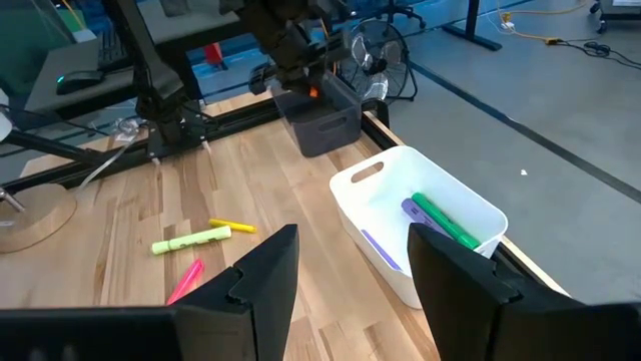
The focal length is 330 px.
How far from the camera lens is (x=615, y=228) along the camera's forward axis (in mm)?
1363

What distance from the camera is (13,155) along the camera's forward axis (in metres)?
2.23

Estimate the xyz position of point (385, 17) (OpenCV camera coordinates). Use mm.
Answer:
(655, -1813, 3599)

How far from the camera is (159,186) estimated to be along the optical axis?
0.62 metres

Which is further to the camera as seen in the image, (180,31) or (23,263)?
(180,31)

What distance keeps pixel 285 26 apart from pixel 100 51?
949 millimetres

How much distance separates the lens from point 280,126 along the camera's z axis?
72.2 cm

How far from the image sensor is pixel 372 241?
1.294ft

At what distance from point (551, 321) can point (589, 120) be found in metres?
2.46

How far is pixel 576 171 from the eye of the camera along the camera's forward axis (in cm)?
163.2

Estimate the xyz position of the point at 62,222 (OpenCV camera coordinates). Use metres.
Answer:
(-0.472, 0.076, 0.571)

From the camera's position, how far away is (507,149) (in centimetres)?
184.1

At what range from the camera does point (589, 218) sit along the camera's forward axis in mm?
1419

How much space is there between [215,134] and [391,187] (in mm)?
421

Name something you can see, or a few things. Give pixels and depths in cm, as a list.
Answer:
- green marker [447, 221]: 43.7 cm

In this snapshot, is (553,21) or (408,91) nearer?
(408,91)

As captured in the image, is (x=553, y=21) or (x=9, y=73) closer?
(x=9, y=73)

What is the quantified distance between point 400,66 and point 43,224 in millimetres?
2136
